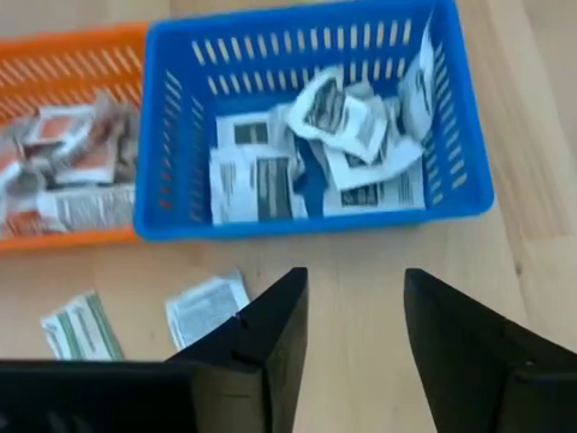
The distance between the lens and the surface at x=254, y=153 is 21.5cm.
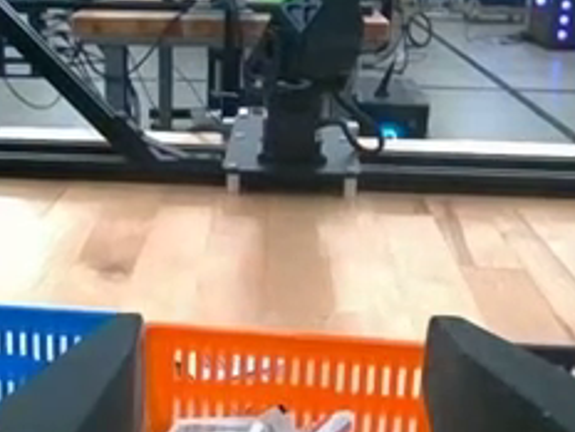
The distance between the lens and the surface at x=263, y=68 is 75.7cm.
